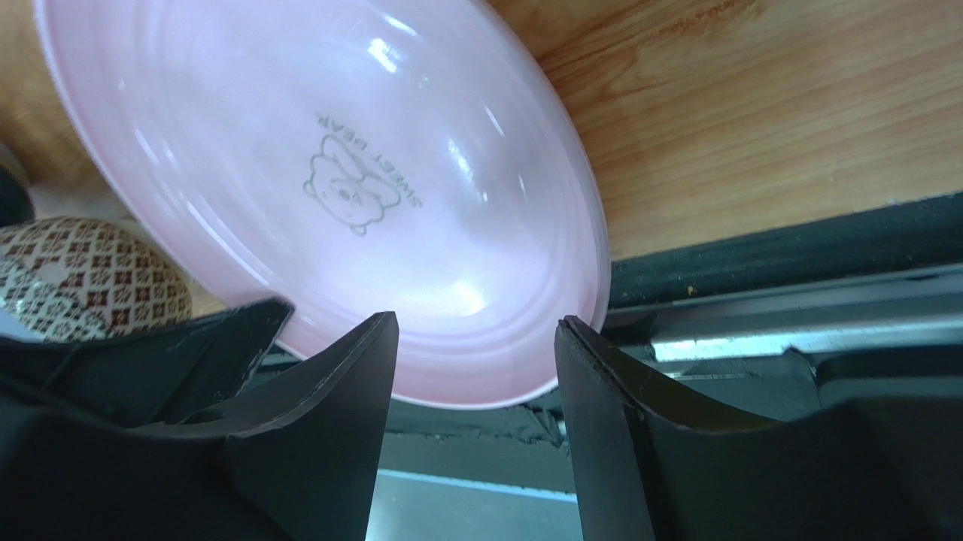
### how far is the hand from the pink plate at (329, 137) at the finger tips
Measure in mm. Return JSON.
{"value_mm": 82}

